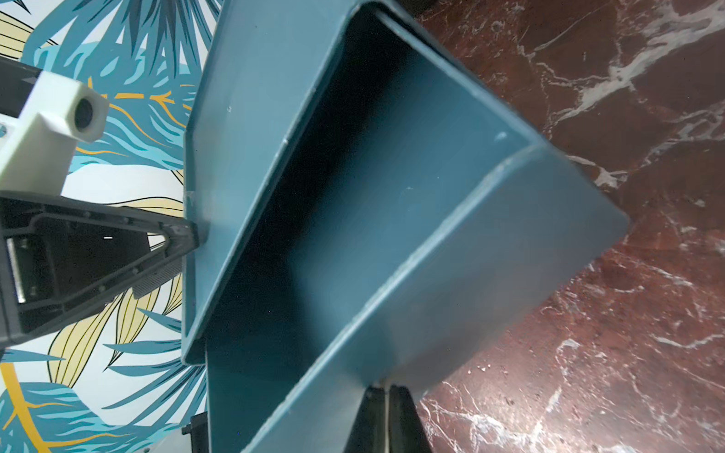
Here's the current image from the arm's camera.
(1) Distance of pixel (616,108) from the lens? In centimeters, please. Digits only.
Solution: 21.6
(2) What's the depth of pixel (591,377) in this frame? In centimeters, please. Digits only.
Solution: 20.7
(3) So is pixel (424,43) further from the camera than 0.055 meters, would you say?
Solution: Yes.
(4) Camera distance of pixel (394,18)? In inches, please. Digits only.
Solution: 3.4
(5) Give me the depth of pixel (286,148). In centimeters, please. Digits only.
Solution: 10.9
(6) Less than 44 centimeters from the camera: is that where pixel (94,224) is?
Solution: Yes.
